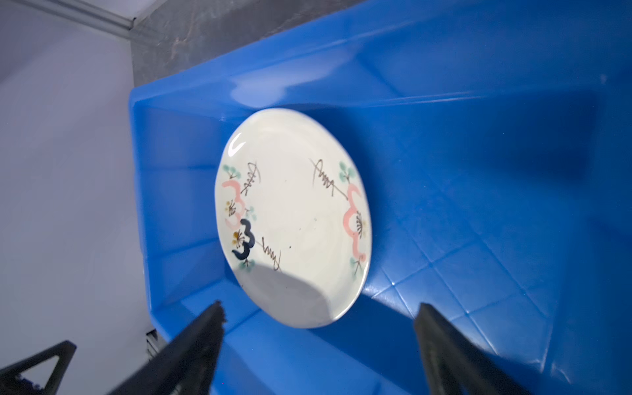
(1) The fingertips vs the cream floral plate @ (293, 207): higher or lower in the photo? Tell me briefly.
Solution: The fingertips are lower in the photo.
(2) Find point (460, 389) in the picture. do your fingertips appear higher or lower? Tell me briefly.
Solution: The fingertips are higher in the picture.
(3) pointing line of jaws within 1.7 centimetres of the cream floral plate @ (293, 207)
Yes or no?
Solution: no
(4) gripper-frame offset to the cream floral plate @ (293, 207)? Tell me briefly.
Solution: You'd move 2.4 centimetres left, 2.8 centimetres down and 13.0 centimetres forward.
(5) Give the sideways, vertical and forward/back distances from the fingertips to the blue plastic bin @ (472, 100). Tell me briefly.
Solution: Head 9.8 centimetres right, 7.2 centimetres up and 8.5 centimetres forward.
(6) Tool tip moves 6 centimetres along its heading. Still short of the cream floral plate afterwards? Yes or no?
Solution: yes
